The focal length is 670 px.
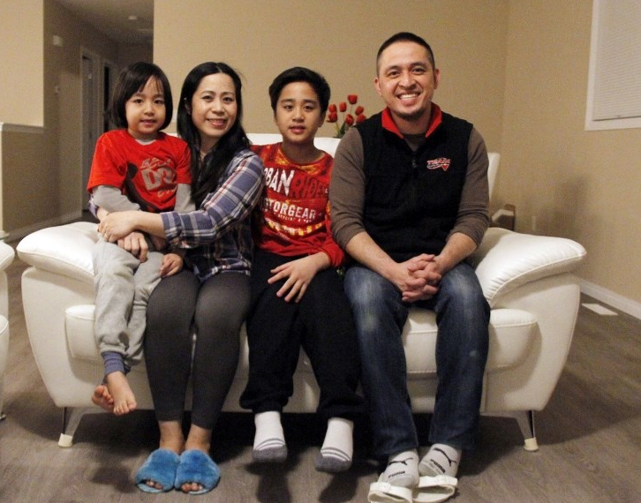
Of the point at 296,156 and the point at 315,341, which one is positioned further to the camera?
the point at 296,156

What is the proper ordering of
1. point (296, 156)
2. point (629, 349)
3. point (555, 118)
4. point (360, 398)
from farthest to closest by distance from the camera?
1. point (555, 118)
2. point (629, 349)
3. point (296, 156)
4. point (360, 398)

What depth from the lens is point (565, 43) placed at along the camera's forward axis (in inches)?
173

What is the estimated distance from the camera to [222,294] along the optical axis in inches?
65.1

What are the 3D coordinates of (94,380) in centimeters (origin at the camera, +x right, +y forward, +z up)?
(-58, 172, -33)

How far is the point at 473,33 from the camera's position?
5.33m

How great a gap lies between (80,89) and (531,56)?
5536mm

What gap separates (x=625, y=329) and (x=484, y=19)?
3.04m

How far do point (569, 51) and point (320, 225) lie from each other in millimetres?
3158

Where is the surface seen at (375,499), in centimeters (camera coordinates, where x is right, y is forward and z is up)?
(12, 150, -55)

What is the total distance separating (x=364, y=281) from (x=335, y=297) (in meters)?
0.09

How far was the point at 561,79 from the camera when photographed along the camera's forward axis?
14.6ft

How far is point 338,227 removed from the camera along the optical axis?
5.93ft

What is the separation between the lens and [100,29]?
29.2ft

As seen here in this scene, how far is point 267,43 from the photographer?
5.29 meters

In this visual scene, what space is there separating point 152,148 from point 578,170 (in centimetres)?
309

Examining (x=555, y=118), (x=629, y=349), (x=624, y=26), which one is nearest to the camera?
(x=629, y=349)

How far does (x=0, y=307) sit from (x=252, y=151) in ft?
2.55

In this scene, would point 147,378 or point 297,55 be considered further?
point 297,55

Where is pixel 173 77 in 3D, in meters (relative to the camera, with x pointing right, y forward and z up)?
(-1.16, 5.30, 1.37)

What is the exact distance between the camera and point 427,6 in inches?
208

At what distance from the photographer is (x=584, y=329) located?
3.21 m

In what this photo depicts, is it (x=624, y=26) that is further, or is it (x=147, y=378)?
(x=624, y=26)
